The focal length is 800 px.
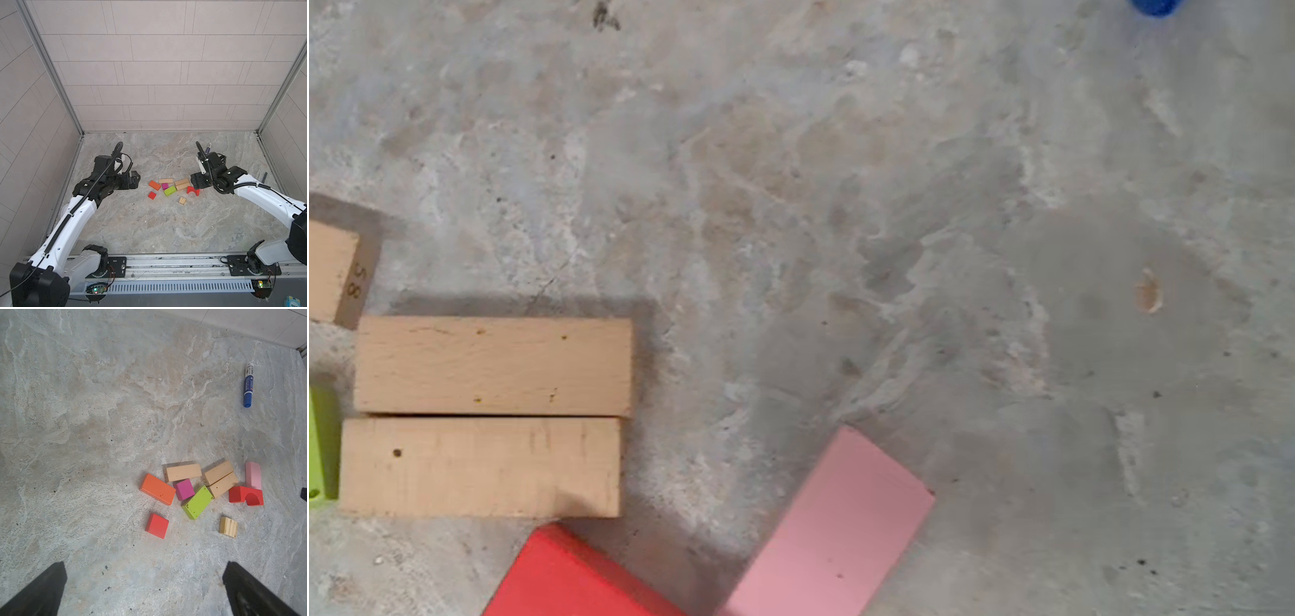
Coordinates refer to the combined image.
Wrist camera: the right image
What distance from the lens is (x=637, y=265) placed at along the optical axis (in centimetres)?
23.0

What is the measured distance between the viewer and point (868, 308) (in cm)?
23.6

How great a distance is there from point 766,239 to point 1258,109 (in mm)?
149

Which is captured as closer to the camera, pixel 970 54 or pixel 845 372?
pixel 845 372

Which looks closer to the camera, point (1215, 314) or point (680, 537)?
point (680, 537)

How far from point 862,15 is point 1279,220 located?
0.13 metres

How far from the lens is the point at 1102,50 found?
0.26 m

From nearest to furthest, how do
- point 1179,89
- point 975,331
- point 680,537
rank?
point 680,537 < point 975,331 < point 1179,89

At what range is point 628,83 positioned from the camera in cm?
23.9

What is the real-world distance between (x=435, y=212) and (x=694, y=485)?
10.8cm

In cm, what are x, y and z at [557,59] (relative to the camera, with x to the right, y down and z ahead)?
(-7.5, -6.9, 23.8)

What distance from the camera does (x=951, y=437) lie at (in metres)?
0.23

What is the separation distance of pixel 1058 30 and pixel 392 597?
0.813 ft

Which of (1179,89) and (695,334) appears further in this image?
(1179,89)

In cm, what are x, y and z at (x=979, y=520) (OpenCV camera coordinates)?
(4.7, 5.7, 22.9)

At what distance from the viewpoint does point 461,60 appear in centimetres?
23.4

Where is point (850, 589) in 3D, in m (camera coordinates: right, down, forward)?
(0.011, 0.069, 0.206)

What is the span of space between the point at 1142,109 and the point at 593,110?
16.2cm

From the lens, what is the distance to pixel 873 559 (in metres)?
0.21

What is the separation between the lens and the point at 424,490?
19.8cm

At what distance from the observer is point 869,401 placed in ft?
0.76

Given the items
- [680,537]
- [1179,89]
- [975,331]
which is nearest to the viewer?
[680,537]

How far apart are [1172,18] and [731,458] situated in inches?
7.07
